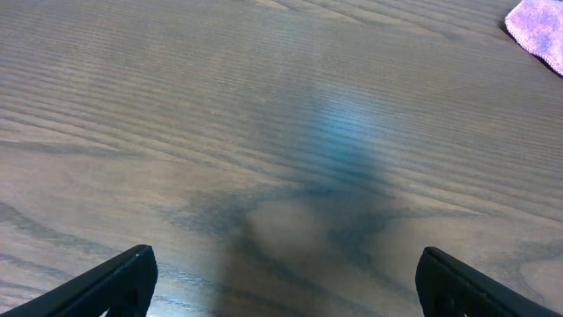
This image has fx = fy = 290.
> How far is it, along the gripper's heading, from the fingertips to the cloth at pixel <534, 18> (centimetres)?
26.1 cm in the pointing direction.
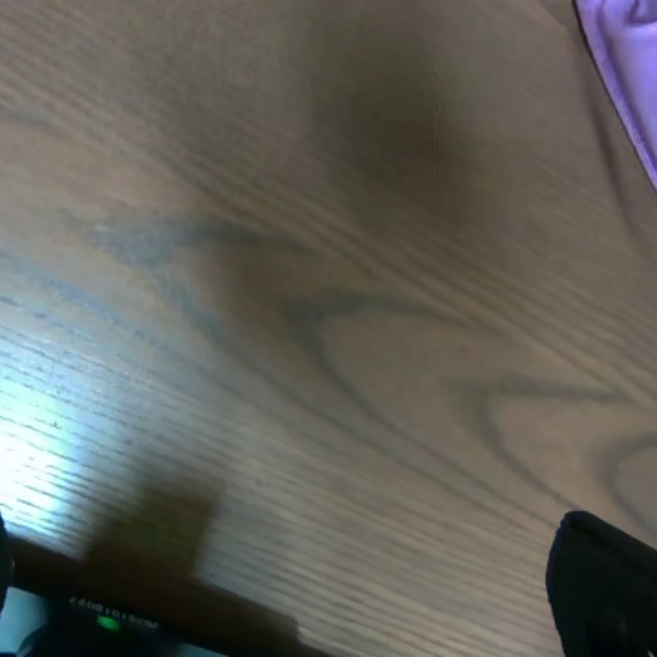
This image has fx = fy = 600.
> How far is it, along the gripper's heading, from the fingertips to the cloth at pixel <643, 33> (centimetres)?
30.6 cm in the pointing direction.
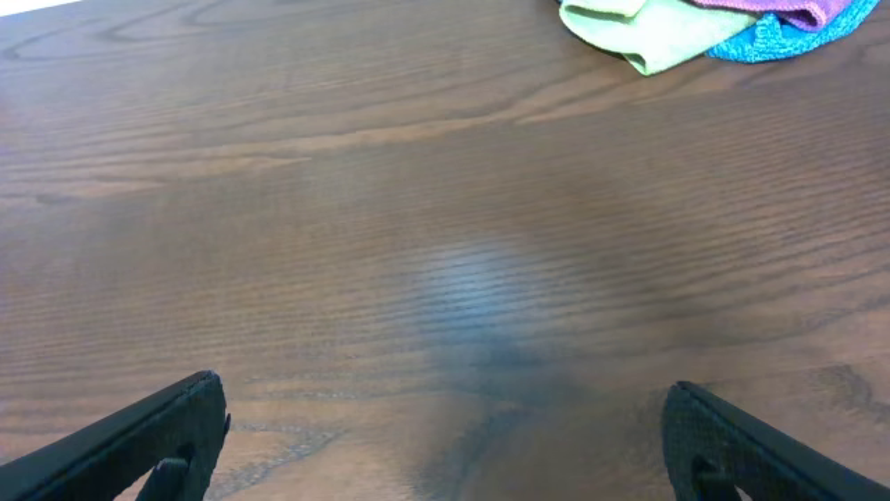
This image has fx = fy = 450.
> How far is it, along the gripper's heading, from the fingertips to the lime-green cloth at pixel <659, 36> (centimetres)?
25.7 cm in the pointing direction.
